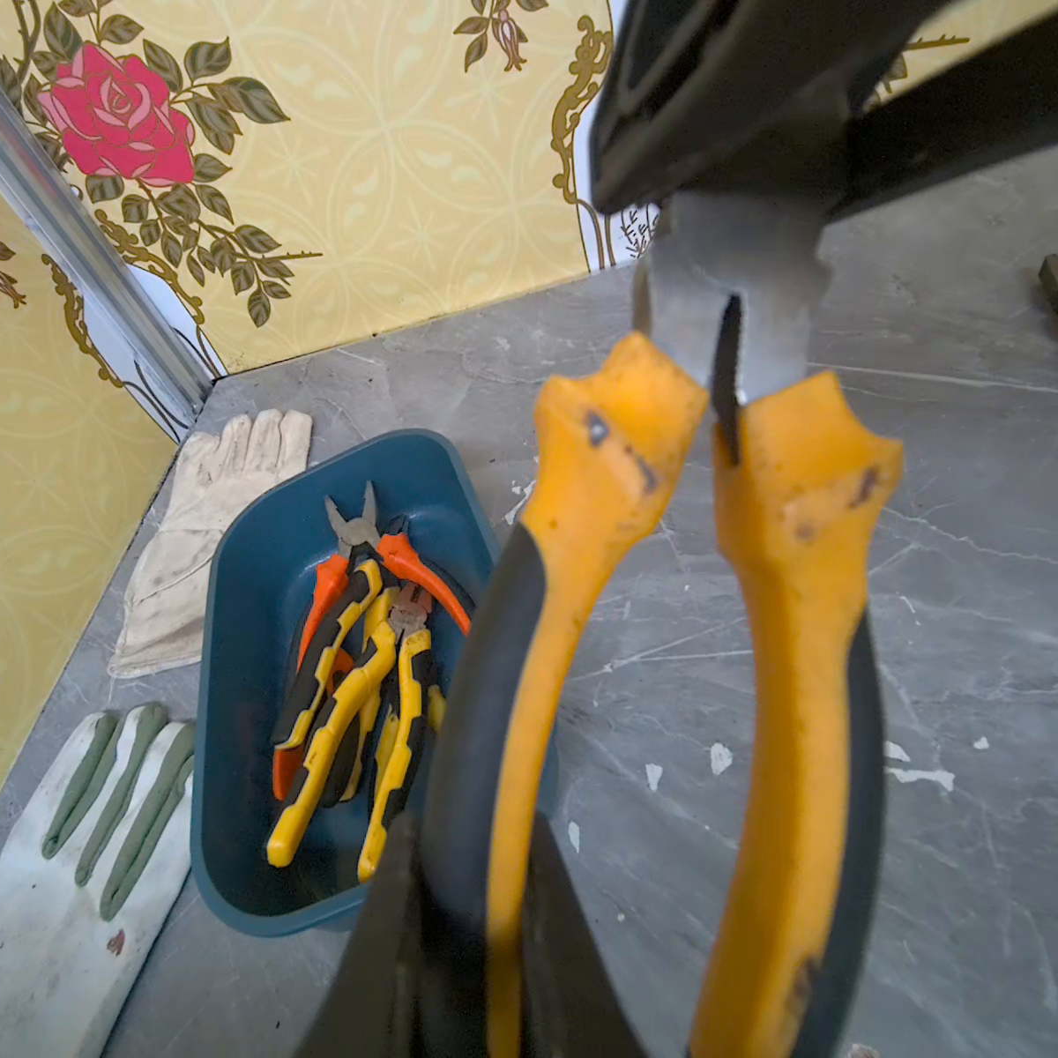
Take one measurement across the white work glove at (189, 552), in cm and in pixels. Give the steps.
True size ≈ 25.3 cm
Opposite edges: (120, 677), (270, 409)
Apparent size = √((270 − 120)² + (677 − 409)²) = 307 px
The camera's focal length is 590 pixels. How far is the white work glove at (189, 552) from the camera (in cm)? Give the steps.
Distance from the camera = focal length × true size / apparent size = 590 × 25.3 / 307 = 48.6 cm
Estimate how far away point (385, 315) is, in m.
0.64
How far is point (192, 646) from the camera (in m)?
0.41
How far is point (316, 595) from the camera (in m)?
0.35
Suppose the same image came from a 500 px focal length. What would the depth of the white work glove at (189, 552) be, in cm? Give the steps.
Distance from the camera = focal length × true size / apparent size = 500 × 25.3 / 307 = 41.2 cm
